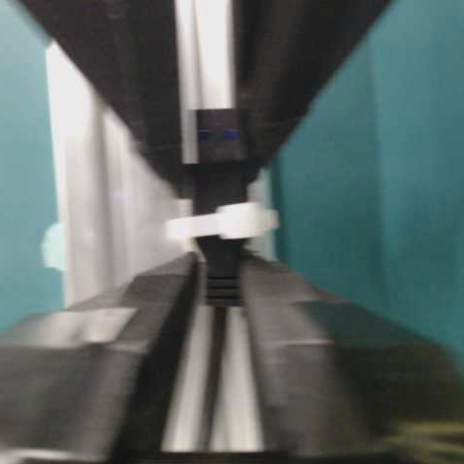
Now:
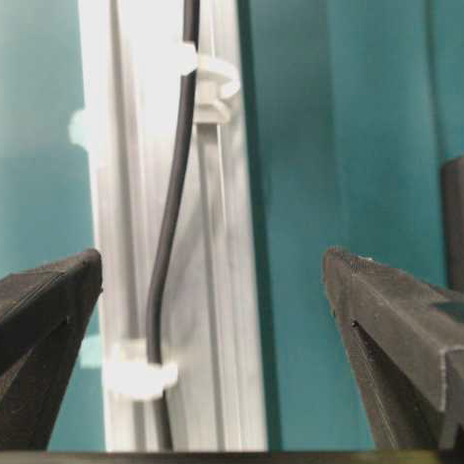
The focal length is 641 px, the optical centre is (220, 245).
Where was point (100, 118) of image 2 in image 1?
[80, 246]
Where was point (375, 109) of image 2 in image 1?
[439, 217]
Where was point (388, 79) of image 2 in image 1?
[457, 176]
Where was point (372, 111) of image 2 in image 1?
[436, 219]
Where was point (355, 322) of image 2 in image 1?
on the gripper
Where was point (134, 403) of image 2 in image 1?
out of view
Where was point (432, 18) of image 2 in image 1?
out of view
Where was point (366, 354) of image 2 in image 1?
on the gripper
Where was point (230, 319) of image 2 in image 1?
out of view
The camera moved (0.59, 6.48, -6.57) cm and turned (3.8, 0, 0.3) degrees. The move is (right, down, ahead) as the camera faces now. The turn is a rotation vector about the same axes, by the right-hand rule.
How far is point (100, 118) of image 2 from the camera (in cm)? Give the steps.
Match in image 1: (80, 246)
Lens distortion: small
With the camera's turn undone = (80, 246) rotated by (-3.8, 0, -0.3) degrees = (80, 289)
Shift in y = 289 - 118 = 171 px
Pixels from centre = 289 - 245 = 44 px
Depth = (focal length × move down - pixels from centre × move ahead) / shift = (641 × 6.48 - 44 × (-6.57)) / 171 = (4153.68 - (-289.08)) / 171 = 4442.76 / 171 = 26.0 cm
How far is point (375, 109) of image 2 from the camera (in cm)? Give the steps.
Match in image 1: (439, 217)
Lens distortion: small
With the camera's turn undone = (439, 217) rotated by (-3.8, 0, -0.3) degrees = (439, 258)
Shift in y = 258 - 109 = 149 px
Pixels from centre = 258 - 245 = 13 px
Depth = (focal length × move down - pixels from centre × move ahead) / shift = (641 × 6.48 - 13 × (-6.57)) / 149 = (4153.68 - (-85.41)) / 149 = 4239.09 / 149 = 28.5 cm
